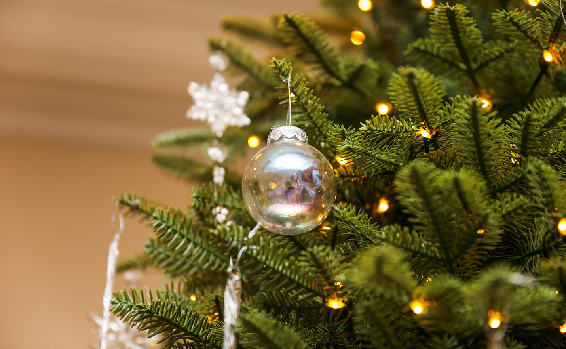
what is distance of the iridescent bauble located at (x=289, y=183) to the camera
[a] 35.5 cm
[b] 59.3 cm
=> [a] 35.5 cm
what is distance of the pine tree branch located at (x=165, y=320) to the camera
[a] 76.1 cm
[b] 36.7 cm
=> [b] 36.7 cm
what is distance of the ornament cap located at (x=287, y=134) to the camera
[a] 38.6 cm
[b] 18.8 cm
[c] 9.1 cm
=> [a] 38.6 cm
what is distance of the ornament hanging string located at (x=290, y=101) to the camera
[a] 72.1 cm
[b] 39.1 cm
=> [b] 39.1 cm
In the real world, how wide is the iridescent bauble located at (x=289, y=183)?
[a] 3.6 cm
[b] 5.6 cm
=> [b] 5.6 cm
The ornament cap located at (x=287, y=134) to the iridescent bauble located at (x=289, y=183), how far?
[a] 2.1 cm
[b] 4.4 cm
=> [b] 4.4 cm
